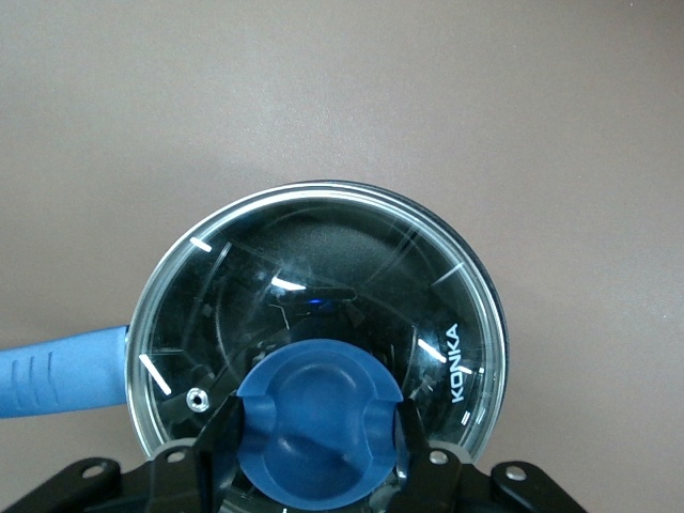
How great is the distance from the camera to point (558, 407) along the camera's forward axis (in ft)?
0.942

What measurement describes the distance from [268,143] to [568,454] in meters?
0.297

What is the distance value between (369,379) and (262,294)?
7.0 cm

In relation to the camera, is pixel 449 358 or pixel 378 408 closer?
pixel 378 408

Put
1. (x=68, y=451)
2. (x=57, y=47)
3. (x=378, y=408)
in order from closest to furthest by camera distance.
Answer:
(x=378, y=408)
(x=57, y=47)
(x=68, y=451)

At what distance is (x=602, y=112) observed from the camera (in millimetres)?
266

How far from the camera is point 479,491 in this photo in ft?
0.349

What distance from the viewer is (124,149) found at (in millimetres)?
260

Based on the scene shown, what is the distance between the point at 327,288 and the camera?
0.195 metres

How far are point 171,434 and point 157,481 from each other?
0.318 ft

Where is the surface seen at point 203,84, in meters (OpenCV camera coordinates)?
(-0.088, -0.110, 0.257)

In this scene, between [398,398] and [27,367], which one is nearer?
[398,398]

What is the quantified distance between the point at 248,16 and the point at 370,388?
0.766ft

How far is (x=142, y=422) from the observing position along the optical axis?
18.5 centimetres

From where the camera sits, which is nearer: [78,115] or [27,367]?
[27,367]

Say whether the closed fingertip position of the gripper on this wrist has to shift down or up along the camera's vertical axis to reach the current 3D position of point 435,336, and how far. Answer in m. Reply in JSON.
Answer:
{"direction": "up", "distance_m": 0.028}

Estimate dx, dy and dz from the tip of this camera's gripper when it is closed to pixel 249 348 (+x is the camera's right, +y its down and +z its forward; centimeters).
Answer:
(-3.3, -2.3, 2.3)

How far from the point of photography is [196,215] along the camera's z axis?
265mm

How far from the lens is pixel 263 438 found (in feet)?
0.478

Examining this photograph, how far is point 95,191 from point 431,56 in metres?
0.229

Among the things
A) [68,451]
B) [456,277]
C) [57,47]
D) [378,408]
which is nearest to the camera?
[378,408]

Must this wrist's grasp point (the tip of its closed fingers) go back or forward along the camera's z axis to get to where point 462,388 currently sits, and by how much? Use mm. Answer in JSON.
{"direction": "forward", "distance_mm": 23}

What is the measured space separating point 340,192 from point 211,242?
6.2 cm

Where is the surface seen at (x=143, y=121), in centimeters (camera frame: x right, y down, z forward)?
(-12.7, -8.8, 25.8)

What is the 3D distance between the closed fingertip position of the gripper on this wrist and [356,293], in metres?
0.059

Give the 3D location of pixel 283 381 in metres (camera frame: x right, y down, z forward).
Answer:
(-0.022, 0.043, 0.150)

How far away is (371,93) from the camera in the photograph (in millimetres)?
261
